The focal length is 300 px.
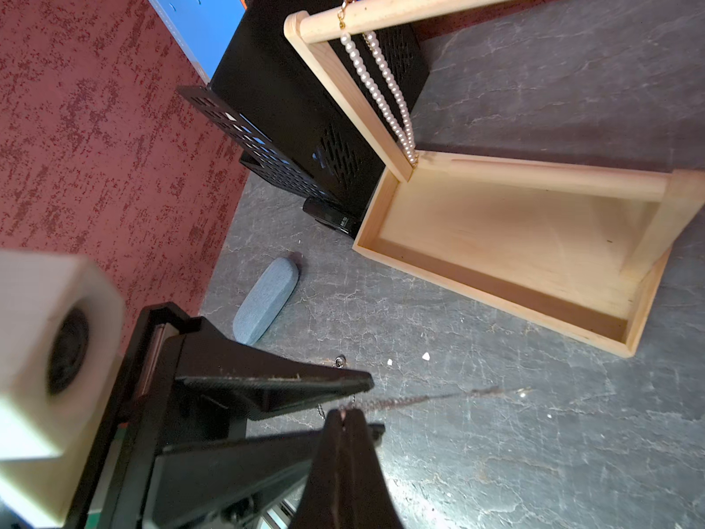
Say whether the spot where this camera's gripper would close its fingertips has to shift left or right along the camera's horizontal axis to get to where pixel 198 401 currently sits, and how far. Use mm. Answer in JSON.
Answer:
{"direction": "left", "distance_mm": 66}

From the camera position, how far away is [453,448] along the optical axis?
0.325 m

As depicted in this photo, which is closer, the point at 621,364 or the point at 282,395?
the point at 282,395

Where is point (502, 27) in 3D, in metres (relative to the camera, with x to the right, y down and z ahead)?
(0.218, -0.322, 0.432)

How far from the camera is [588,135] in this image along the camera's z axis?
336 millimetres

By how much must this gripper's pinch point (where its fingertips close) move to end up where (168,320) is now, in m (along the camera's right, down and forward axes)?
(-0.086, -0.024, 0.045)

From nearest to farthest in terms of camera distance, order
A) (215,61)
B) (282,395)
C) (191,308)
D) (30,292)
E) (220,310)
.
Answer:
(30,292) < (282,395) < (215,61) < (220,310) < (191,308)

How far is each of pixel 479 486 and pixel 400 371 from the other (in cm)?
12.8

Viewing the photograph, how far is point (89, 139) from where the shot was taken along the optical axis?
1.649ft

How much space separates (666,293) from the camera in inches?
10.67

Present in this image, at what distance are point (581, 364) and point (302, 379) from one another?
290 millimetres

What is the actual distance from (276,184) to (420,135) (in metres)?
0.285

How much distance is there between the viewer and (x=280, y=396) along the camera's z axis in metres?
0.153

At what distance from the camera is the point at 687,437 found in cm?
24.4

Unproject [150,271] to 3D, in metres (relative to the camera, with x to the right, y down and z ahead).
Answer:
(-0.432, 0.013, 0.619)

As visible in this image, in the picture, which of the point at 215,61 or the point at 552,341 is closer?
the point at 552,341

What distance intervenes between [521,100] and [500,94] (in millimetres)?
30

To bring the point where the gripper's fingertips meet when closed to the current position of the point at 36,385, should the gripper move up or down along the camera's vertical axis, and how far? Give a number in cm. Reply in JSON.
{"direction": "up", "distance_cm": 2.5}

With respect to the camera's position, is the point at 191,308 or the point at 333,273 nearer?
the point at 333,273

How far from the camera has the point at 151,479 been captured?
98 mm

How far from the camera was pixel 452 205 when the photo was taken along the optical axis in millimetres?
396

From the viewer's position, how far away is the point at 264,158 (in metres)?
0.415

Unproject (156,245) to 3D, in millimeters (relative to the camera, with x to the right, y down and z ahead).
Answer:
(-419, -38, 620)

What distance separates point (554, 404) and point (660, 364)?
0.088 meters

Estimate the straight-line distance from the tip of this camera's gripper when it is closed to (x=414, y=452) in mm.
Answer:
299

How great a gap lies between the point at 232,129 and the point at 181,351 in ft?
0.960

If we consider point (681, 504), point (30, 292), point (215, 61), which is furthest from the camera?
point (215, 61)
